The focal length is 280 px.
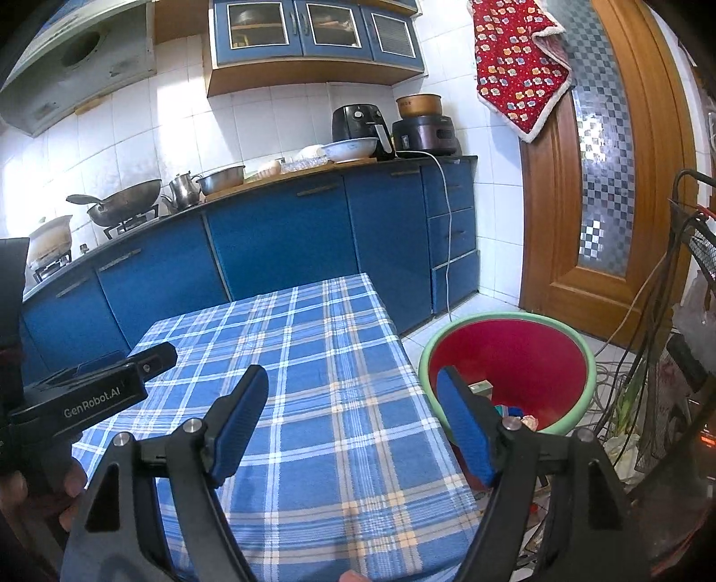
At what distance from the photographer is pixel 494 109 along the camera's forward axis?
2.672 feet

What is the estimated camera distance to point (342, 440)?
9.39 inches

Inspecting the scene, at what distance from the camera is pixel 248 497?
0.186 m

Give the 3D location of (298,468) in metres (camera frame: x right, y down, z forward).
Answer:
(-0.052, 0.160, 0.215)

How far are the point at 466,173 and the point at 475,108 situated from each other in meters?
0.359

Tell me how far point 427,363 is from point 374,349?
7.5 centimetres

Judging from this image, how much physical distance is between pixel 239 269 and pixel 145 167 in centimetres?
76.2

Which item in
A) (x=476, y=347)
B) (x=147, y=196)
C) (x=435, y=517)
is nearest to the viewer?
(x=435, y=517)

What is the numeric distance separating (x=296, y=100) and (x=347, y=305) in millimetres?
1229

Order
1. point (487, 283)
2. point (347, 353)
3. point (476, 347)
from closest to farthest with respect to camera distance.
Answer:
point (347, 353) < point (476, 347) < point (487, 283)

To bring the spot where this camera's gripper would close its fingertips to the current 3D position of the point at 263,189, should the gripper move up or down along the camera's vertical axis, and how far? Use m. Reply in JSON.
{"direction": "up", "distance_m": 0.352}

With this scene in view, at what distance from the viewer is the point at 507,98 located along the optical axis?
0.758 metres

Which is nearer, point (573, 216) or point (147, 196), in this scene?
point (147, 196)

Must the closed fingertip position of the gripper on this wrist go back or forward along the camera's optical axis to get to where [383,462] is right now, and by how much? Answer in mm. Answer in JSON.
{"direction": "forward", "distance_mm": 80}

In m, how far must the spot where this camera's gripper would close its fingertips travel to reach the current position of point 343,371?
0.211

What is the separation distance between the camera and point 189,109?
2.857 feet

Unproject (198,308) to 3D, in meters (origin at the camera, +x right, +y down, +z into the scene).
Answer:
(-0.471, 0.037, 0.737)

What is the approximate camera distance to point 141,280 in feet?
2.011

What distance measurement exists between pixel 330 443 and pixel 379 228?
881 mm

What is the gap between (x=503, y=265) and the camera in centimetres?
131.9

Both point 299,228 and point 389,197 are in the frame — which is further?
point 389,197

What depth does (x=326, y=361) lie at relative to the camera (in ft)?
1.176

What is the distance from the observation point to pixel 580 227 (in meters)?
0.835

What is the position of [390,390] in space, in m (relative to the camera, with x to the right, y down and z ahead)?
(0.039, 0.104, 0.288)

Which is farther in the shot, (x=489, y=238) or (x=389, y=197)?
(x=489, y=238)

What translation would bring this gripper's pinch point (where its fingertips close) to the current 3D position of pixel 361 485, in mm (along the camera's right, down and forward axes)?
(5, 123, 62)

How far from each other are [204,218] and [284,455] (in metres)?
0.686
